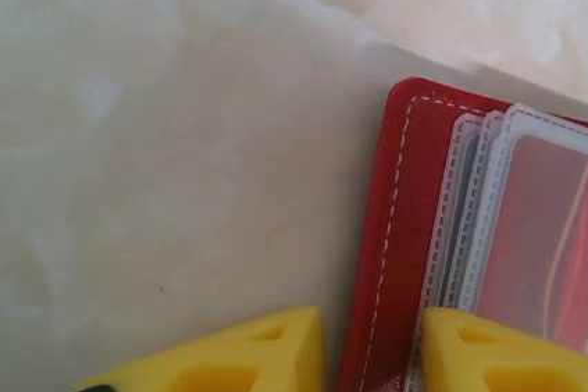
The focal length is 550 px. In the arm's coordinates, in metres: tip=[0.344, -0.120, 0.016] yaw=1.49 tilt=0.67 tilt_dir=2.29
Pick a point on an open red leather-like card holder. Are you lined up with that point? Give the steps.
Open red leather-like card holder: pixel (398, 198)
Going straight down, the gripper lands at: (372, 332)
Offset right in the image ≈ 0.003 m
Offset up in the image ≈ 0.023 m
Image right, in the arm's axes = (cos(yaw), sin(yaw)) = (cos(1.49), sin(1.49)) = (0.081, 0.997)
Image up, in the arm's axes = (-sin(yaw), cos(yaw)) = (-0.997, 0.081)
Move = offset right · image right + offset up · image up = 0.003 · (0.081, 0.997) + 0.023 · (-0.997, 0.081) = (-0.023, 0.005) m
Target = tip + move = (0.344, -0.120) + (-0.023, 0.005) = (0.321, -0.115) m
Length of the move = √((-0.023)² + 0.005²) = 0.024 m
Lined up (within 0.02 m)? 0.024 ≥ 0.02, so no
